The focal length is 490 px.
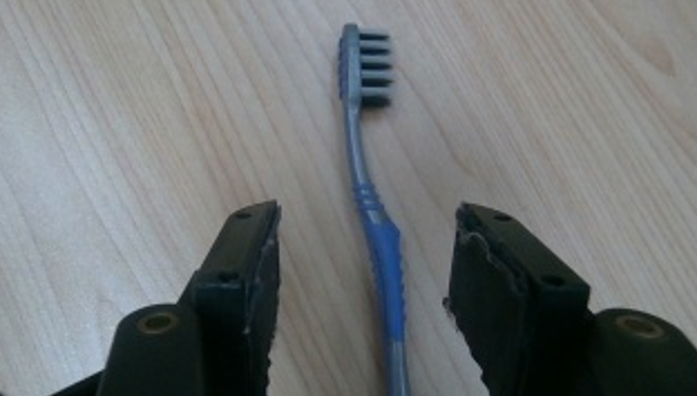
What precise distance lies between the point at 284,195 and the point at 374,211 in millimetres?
31

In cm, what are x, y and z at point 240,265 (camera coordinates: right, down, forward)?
(-1.8, 1.1, 7.9)

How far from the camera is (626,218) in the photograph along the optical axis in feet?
0.603

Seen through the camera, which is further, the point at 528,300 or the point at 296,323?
the point at 296,323

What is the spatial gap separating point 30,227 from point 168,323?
0.352 ft

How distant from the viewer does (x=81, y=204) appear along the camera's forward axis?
151 mm

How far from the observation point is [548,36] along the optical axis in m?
0.192

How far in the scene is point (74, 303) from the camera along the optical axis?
14.5 cm

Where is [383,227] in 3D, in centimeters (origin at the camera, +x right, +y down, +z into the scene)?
(1.1, 0.9, 15.7)

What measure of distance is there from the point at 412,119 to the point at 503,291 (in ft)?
0.339

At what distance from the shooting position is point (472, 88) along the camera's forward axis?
18.3cm

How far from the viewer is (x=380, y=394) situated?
0.157 metres

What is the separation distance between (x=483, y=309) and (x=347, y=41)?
109 millimetres

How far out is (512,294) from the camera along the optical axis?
0.079 meters

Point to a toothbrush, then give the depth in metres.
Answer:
(387, 267), 0.155 metres

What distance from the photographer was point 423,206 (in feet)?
0.562

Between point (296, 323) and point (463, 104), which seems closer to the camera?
point (296, 323)

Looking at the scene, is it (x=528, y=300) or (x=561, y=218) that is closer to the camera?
(x=528, y=300)
